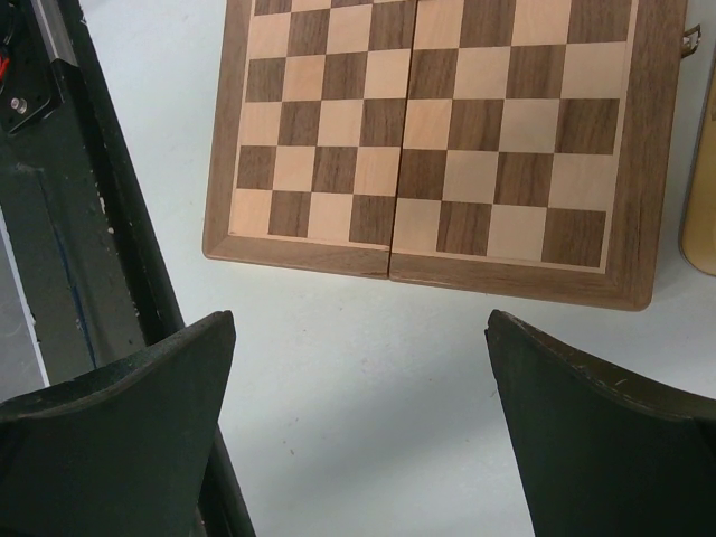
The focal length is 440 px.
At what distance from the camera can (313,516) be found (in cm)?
31.5

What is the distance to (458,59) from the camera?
0.257 meters

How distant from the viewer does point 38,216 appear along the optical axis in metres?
0.400

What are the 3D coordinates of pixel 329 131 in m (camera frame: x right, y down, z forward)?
(-0.022, -0.091, 0.284)

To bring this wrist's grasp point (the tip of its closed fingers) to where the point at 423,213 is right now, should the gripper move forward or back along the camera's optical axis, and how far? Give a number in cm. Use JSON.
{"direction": "forward", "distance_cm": 11.4}

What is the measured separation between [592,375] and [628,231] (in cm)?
17.4

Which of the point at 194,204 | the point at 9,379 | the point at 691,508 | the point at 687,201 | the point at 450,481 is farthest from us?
the point at 9,379

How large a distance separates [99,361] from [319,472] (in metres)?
0.217

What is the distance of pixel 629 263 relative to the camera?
22.9cm

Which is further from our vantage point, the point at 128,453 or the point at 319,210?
the point at 319,210

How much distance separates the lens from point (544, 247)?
0.794 feet

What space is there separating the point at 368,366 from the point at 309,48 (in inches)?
8.55

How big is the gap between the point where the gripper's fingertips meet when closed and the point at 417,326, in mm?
147

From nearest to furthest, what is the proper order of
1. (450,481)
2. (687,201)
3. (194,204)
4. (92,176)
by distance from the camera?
(687,201) < (450,481) < (194,204) < (92,176)

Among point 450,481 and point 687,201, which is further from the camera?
point 450,481

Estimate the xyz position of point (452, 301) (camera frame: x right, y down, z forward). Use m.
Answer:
(0.058, 0.020, 0.283)

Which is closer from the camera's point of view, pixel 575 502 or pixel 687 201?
pixel 575 502

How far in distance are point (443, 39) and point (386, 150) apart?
0.239 ft

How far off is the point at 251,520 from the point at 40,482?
323 mm

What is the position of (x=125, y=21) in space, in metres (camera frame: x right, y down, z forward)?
(-0.205, -0.216, 0.374)

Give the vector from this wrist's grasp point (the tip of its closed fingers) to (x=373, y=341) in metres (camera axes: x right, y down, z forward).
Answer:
(0.008, 0.032, 0.151)

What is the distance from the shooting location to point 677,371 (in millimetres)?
242

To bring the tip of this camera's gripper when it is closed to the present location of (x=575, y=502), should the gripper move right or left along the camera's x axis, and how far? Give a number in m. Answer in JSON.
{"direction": "right", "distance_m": 0.045}

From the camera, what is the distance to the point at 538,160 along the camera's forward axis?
0.797 ft

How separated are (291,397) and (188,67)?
0.900 feet

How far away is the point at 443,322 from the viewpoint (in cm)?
28.4

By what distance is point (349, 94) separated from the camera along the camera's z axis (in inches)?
10.99
